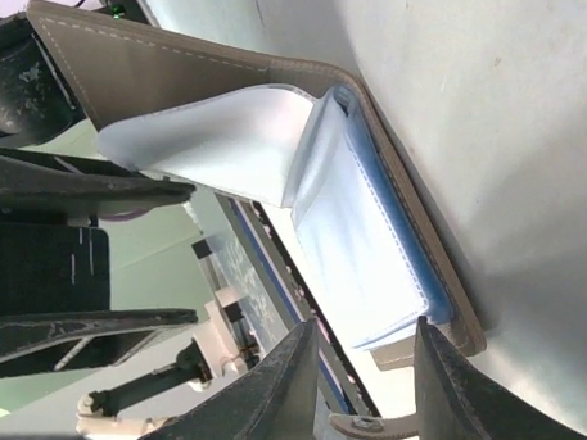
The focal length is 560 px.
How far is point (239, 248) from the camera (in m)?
0.52
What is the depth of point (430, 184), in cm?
13.6
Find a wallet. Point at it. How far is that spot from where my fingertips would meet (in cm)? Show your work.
Where the fingertips would meet: at (364, 332), depth ≈ 14.9 cm
Wallet: at (140, 71), depth ≈ 15.6 cm
Ahead = object depth − fingertip depth = 15.6 − 14.9 = 0.7 cm
Right of the fingertips ≈ -6.4 cm
Down from the fingertips ≈ -7.3 cm
Distance = √(ahead² + right² + down²) = √(0.7² + (-6.4)² + (-7.3)²) = 9.7 cm
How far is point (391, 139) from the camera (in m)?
0.14
